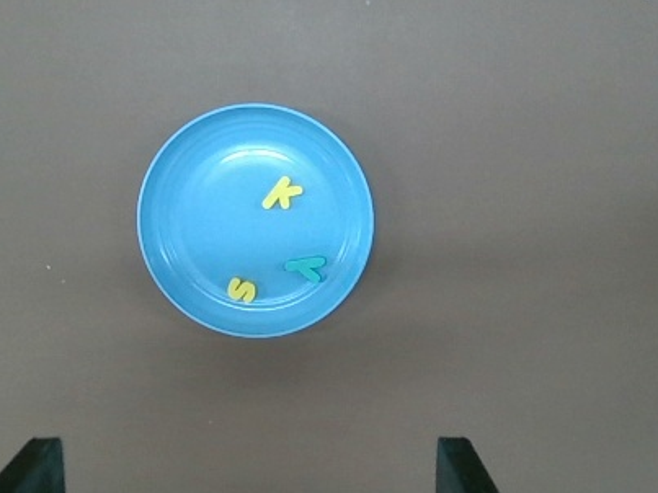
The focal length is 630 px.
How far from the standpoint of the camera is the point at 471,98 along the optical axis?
53.4 cm

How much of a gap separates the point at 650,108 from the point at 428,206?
0.666 feet

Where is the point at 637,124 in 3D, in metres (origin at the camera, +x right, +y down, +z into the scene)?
(0.260, -0.103, 0.543)

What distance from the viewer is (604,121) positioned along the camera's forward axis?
1.777 ft

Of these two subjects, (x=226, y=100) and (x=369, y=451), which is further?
(x=369, y=451)

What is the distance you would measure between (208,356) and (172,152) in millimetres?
186

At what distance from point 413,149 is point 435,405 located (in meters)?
0.231

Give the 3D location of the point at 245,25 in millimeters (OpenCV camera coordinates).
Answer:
(-70, -185, 517)

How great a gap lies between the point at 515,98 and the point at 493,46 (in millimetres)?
47

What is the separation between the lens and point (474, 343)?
0.575 m

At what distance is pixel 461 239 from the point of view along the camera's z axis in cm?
55.7

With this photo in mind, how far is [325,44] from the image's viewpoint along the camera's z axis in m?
0.522

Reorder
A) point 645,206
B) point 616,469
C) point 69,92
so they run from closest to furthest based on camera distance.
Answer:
point 69,92
point 645,206
point 616,469

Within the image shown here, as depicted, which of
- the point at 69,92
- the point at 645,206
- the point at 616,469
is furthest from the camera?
the point at 616,469

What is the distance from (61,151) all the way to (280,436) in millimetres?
322

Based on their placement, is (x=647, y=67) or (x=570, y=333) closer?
(x=647, y=67)

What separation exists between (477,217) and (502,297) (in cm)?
7.5

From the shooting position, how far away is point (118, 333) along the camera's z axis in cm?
56.3

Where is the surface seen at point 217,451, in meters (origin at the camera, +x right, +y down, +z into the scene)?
(-0.103, 0.188, 0.587)

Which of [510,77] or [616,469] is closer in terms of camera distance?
[510,77]

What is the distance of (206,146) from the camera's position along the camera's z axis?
1.722 feet

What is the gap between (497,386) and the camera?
58.3 cm

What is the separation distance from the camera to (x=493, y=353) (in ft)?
1.894
